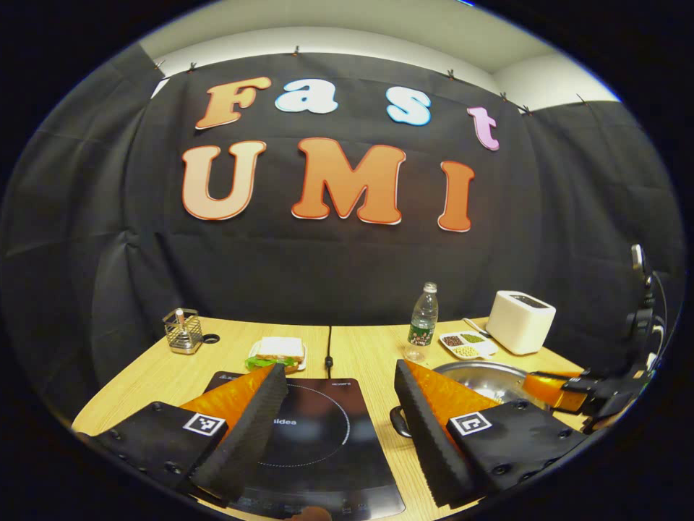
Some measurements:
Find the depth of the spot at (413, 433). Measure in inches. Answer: Around 3.0 inches
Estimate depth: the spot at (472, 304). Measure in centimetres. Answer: Around 84.0 centimetres
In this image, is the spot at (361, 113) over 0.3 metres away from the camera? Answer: Yes
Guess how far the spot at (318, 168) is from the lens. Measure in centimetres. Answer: Around 65.3 centimetres
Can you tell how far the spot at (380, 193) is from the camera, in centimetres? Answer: Around 69.9 centimetres
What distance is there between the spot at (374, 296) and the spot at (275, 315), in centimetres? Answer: Around 35.0 centimetres
